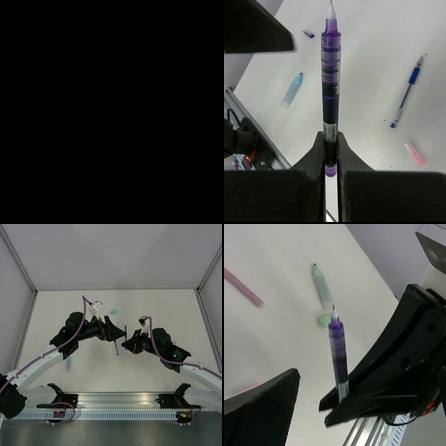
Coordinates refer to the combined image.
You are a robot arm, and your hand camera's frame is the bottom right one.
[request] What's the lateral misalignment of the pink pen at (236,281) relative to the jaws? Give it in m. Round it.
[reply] Left 0.21 meters
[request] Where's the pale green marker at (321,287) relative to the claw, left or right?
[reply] Left
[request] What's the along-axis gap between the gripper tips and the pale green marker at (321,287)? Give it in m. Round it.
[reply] ~0.32 meters
